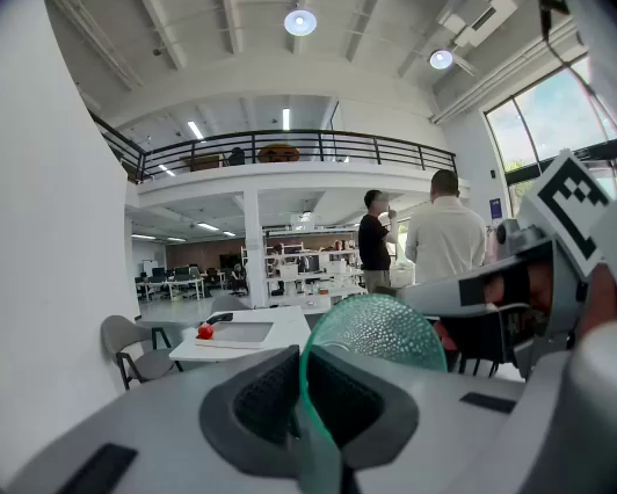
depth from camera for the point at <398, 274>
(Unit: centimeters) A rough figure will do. 178 centimeters
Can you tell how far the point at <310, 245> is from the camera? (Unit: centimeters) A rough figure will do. 698 centimeters
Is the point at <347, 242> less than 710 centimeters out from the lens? yes
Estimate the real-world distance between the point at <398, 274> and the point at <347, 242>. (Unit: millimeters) 1673 millimeters
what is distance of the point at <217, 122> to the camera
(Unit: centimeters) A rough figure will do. 526 centimeters
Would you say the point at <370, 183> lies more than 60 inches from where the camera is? yes
